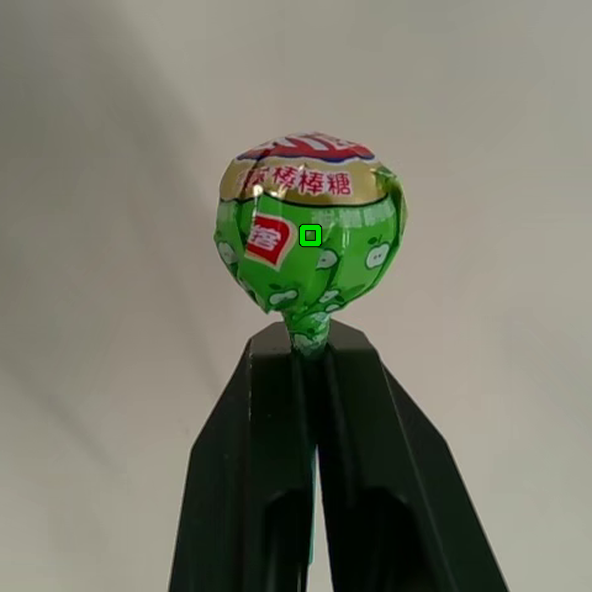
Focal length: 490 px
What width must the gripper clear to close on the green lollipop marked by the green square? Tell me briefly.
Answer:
29 millimeters or so.
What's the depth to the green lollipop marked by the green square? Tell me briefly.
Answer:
69 millimeters from the camera.
